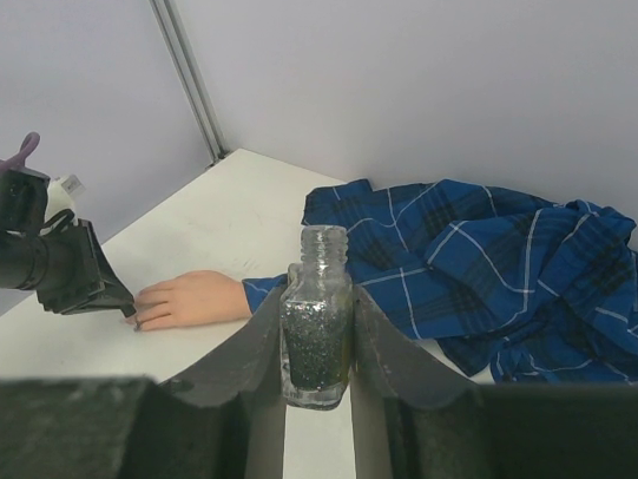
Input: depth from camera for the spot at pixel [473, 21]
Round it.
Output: The range from the camera to the spot at pixel [473, 21] is 0.47 m.
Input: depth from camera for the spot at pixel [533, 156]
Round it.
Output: The range from the camera to the spot at pixel [533, 156] is 0.51 m.
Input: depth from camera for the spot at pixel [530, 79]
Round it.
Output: The range from the camera to the spot at pixel [530, 79] is 0.46 m.
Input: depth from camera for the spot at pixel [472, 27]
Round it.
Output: The range from the camera to the spot at pixel [472, 27] is 0.47 m.
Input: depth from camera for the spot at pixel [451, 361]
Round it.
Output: The range from the camera to the spot at pixel [451, 361] is 0.49 m.
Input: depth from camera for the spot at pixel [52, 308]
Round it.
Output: The range from the camera to the spot at pixel [52, 308] is 0.52 m.
